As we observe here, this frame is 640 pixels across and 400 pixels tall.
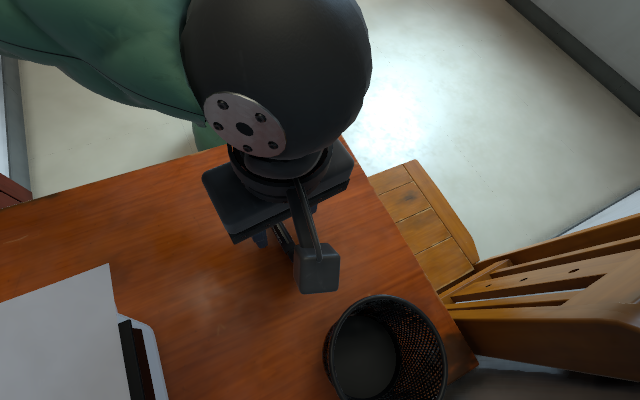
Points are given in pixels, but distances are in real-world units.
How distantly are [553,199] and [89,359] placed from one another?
1762mm

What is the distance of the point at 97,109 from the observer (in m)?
1.348

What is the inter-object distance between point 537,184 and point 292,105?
170.8cm

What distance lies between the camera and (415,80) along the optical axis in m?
1.677

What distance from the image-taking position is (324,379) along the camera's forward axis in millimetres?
295

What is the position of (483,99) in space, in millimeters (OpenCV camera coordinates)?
(933, -573, 1668)

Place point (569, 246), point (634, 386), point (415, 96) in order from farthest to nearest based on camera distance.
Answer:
1. point (415, 96)
2. point (569, 246)
3. point (634, 386)

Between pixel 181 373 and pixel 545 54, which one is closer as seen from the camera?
pixel 181 373

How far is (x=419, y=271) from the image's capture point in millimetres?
357

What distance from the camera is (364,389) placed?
0.294 meters

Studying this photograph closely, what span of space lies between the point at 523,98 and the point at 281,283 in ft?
6.473

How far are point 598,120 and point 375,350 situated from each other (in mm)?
2174

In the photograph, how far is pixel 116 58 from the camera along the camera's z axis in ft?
0.372

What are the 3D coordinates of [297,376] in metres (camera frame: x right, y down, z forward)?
(-0.023, 0.177, 0.294)

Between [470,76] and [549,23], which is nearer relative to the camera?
[470,76]

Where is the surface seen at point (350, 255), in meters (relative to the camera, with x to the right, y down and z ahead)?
(0.037, 0.068, 0.357)

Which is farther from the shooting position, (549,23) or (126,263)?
(549,23)

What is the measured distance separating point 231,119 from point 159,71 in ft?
0.102

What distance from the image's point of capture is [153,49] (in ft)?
0.364

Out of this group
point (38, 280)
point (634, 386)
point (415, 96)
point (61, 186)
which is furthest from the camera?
point (415, 96)

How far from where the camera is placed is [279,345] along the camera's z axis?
11.99 inches

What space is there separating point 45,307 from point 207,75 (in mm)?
199

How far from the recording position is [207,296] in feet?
1.044
